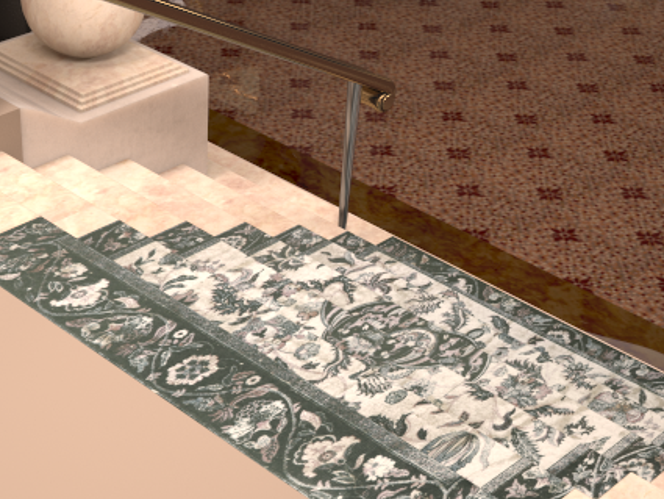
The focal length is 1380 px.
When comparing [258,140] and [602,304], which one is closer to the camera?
[602,304]

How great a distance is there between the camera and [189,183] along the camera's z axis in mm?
5566

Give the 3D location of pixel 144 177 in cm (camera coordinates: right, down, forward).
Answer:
(-73, -28, 532)

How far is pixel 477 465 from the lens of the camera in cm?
362

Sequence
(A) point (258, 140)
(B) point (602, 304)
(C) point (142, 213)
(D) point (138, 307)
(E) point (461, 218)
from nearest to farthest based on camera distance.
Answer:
(D) point (138, 307) < (C) point (142, 213) < (B) point (602, 304) < (E) point (461, 218) < (A) point (258, 140)

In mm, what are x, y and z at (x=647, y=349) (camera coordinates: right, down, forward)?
(1245, 398, 5568)

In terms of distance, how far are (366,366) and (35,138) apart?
1.77 meters

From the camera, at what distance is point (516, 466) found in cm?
363

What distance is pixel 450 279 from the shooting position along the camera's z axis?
563 cm

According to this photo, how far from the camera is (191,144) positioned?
5700 millimetres

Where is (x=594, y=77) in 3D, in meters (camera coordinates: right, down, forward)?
(1.44, -0.95, 7.76)

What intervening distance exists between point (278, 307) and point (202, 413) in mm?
942

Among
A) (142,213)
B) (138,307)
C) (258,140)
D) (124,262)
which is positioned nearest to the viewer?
(138,307)

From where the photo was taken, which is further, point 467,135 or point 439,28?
point 439,28

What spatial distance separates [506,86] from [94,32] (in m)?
2.95

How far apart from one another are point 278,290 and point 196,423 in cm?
108

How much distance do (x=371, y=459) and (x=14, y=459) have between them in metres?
0.87

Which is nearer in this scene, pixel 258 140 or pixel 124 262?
pixel 124 262

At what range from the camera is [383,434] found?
3483 millimetres

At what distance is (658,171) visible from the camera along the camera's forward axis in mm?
6865

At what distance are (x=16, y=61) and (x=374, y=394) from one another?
2465 millimetres

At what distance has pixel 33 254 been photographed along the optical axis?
13.4 ft

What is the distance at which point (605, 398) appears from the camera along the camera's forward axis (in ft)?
14.9
